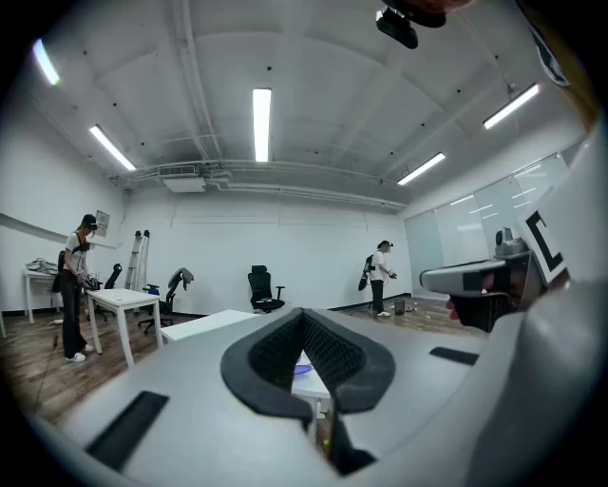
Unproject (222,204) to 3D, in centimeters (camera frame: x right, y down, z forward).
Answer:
(-183.8, -82.5, 301.9)

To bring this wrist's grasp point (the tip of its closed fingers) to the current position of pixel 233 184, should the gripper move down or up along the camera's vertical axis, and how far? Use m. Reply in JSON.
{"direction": "up", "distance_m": 1.174}

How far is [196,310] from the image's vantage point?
241.9 centimetres

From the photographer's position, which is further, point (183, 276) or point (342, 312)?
point (342, 312)

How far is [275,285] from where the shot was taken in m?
2.98

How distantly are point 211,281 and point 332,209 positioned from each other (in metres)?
3.35

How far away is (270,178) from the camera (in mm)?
3274

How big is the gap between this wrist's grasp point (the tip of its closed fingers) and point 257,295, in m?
2.85

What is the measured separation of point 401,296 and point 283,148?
16.945 feet

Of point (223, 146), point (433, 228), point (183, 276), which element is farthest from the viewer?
point (433, 228)

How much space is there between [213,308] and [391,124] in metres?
5.38

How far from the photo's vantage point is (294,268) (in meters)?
3.16

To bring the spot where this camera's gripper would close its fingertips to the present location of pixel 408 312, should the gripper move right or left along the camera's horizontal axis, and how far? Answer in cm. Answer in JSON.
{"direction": "right", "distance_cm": 224.2}

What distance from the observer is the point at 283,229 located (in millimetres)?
3266

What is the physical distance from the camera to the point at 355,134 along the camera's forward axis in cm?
237.2

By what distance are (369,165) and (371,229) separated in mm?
1826

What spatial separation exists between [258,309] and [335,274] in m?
1.93

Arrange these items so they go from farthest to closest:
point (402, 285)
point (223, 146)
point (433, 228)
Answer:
point (402, 285)
point (433, 228)
point (223, 146)

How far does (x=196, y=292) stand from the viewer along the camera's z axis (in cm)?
249.8

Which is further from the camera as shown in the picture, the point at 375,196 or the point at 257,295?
the point at 375,196

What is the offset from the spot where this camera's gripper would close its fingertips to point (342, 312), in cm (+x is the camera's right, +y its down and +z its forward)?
(92.9, 164.5, 294.7)

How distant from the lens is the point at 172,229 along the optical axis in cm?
258.6

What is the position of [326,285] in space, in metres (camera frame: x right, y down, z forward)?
(0.569, 1.092, 3.261)

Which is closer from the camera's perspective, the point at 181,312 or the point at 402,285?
the point at 181,312

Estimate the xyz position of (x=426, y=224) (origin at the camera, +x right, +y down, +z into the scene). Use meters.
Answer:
(3.429, -0.433, 3.228)

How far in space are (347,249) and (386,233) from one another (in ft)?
4.96

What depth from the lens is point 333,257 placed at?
3.43m
